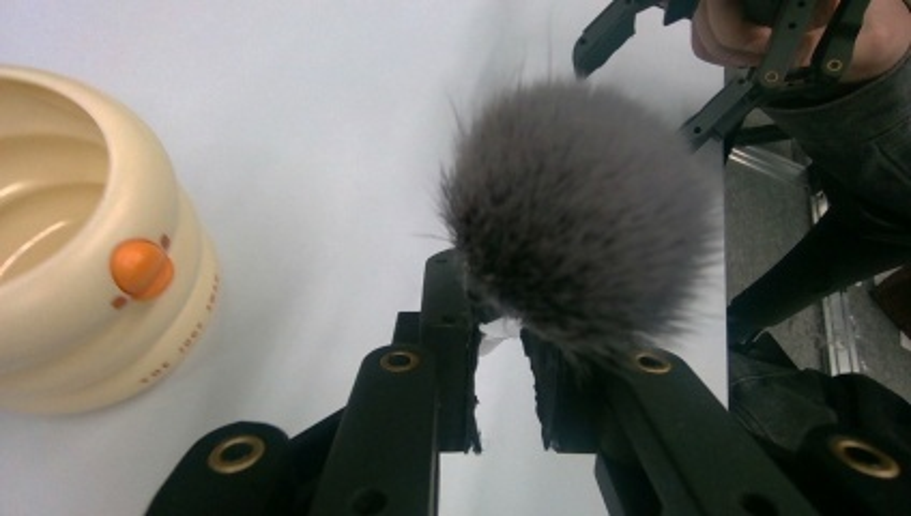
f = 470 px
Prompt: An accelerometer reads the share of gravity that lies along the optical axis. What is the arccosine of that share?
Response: 29°

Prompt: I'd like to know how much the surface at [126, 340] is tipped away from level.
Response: 84°

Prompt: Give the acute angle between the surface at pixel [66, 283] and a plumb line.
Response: 51°

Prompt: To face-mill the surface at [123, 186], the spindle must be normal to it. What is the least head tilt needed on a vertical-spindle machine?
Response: 32°

